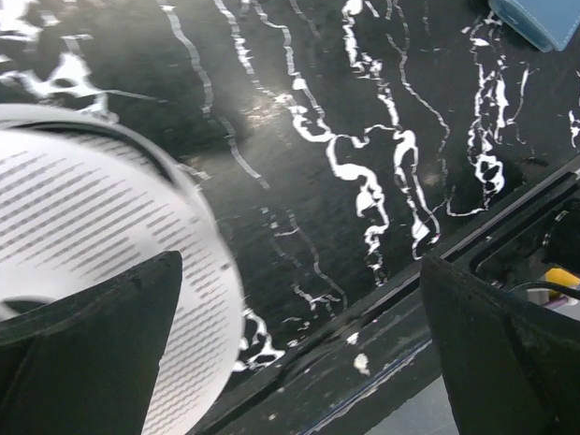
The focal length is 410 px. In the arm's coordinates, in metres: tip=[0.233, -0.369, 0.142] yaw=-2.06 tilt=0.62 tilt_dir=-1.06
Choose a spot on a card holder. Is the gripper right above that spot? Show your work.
Card holder: at (542, 9)
Where the gripper would land: (231, 179)
Gap right in the picture ≈ 0.208 m
Gap up in the picture ≈ 0.104 m
Picture right, in the arm's axes = (cos(yaw), sin(yaw)) = (cos(-2.06), sin(-2.06)) = (-0.470, -0.883)
Picture up, in the arm's axes = (-sin(yaw), cos(yaw)) = (0.883, -0.470)
Move = gap right · picture right + gap up · picture up = 0.208 · (-0.470, -0.883) + 0.104 · (0.883, -0.470) = (-0.006, -0.233) m
Target = tip + move = (0.233, -0.369) + (-0.006, -0.233) = (0.227, -0.602) m
Distance to move = √((-0.006)² + (-0.233)²) = 0.233 m
Lined up (within 0.02 m)? 0.233 ≥ 0.02, so no
